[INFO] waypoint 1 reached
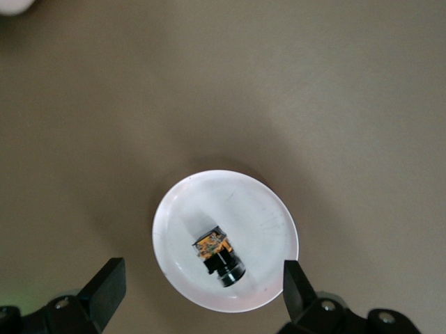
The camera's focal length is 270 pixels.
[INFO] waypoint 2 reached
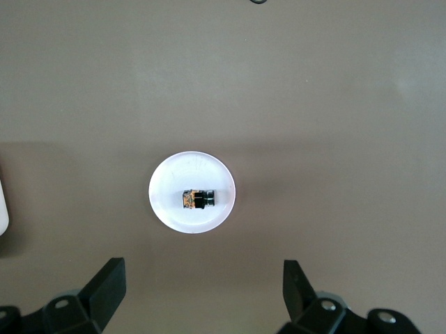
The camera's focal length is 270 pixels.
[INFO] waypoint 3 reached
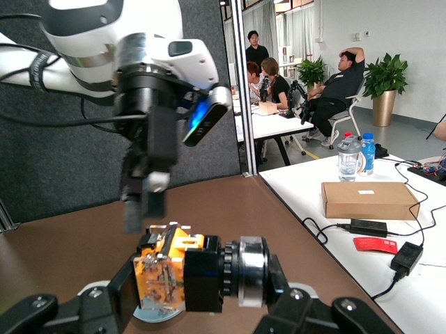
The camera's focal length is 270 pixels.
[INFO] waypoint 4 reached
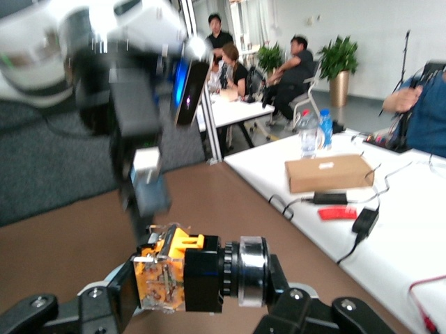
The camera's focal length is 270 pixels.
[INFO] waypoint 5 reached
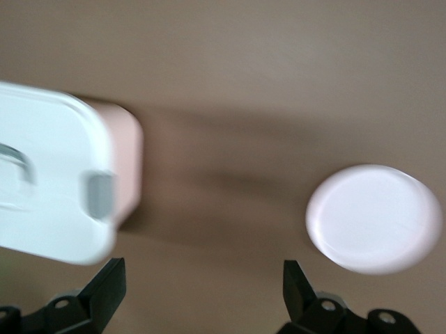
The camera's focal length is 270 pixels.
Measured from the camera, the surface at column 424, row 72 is 15 inches away.
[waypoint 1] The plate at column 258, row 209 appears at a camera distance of 13 inches.
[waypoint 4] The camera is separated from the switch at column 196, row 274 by 5 inches.
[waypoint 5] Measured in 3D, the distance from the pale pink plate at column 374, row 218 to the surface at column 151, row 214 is 16 inches.
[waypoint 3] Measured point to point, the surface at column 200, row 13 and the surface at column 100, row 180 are 35 inches apart.
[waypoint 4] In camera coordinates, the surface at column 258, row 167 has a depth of 49 inches.
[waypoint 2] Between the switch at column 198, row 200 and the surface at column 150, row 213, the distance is 5 inches.
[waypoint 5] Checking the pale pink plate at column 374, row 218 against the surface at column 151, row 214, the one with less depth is the pale pink plate at column 374, row 218.
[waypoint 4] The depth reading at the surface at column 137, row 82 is 9 inches.
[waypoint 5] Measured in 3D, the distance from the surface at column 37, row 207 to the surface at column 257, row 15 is 16 inches.
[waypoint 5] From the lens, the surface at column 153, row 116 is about 18 inches away.
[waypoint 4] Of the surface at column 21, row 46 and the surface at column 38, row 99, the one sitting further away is the surface at column 38, row 99.
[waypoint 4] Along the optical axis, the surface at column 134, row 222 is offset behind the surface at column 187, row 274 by 5 inches.
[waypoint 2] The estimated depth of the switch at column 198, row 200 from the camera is 22 inches.
